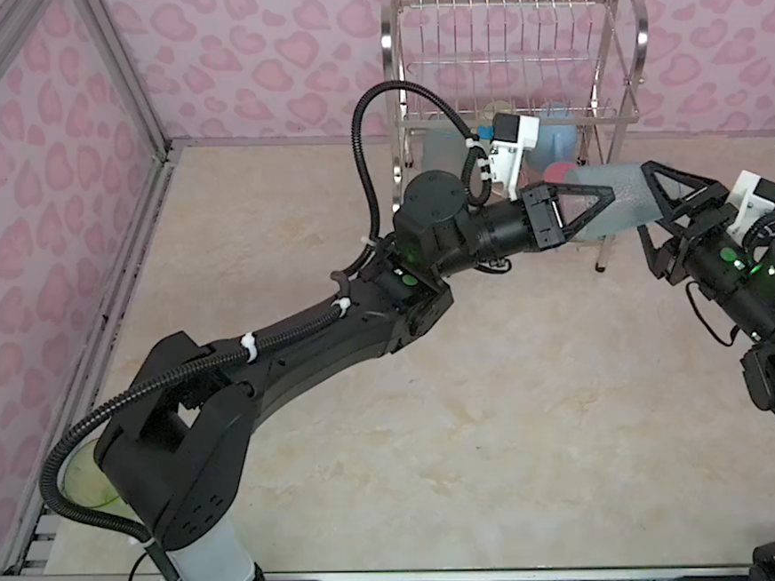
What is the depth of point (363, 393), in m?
0.923
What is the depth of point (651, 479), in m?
0.851
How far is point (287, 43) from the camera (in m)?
1.107
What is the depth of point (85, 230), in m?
1.038
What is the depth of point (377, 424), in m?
0.898
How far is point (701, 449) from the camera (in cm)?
87.1
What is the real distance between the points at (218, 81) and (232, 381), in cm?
80.8
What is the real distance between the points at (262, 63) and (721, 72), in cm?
79.3
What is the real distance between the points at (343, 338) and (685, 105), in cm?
89.7
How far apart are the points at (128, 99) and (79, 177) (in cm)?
18.9
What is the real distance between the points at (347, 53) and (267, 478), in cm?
66.0
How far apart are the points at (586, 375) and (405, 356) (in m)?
0.257
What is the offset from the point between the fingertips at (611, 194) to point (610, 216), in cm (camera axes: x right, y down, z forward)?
-0.2, 2.3, -0.2
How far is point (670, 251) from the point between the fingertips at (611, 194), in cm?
8.6
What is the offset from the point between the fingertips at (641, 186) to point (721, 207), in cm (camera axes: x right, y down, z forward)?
5.6, 2.3, -8.1
